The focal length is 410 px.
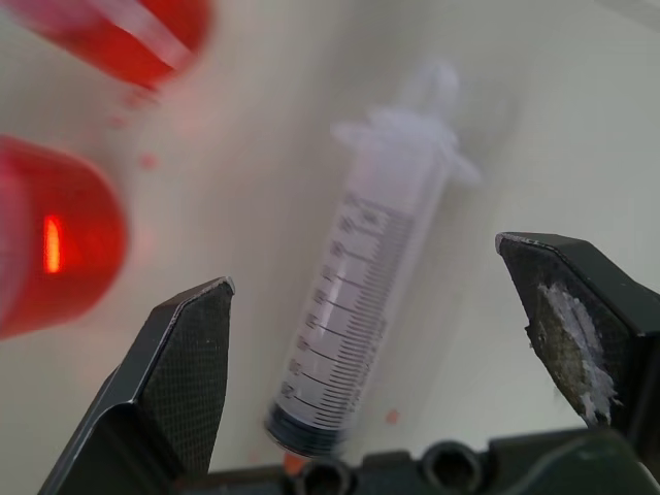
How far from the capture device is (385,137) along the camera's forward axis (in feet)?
0.449

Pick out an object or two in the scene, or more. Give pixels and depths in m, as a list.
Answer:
- syringe (356, 310): 0.134 m

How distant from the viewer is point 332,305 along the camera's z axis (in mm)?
135

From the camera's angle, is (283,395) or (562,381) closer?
(562,381)

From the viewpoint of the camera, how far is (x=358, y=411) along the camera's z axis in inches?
5.86

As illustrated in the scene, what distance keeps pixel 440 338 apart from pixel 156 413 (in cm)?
11.0

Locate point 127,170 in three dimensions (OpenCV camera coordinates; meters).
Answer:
(-0.085, -0.033, 0.173)

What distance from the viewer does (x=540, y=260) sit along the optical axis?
0.081 meters

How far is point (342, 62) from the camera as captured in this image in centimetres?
16.1

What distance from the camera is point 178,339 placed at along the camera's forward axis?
73 millimetres

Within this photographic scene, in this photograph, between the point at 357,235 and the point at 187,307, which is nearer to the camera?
the point at 187,307

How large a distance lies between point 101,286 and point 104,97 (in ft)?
0.267

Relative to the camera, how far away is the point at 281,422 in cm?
14.0

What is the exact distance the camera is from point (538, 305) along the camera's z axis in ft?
0.273

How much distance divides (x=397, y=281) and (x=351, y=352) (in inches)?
1.12

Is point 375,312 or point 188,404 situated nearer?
point 188,404

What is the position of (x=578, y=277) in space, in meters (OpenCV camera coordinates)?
(0.044, 0.005, 0.069)

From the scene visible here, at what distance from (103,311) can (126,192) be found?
53 millimetres
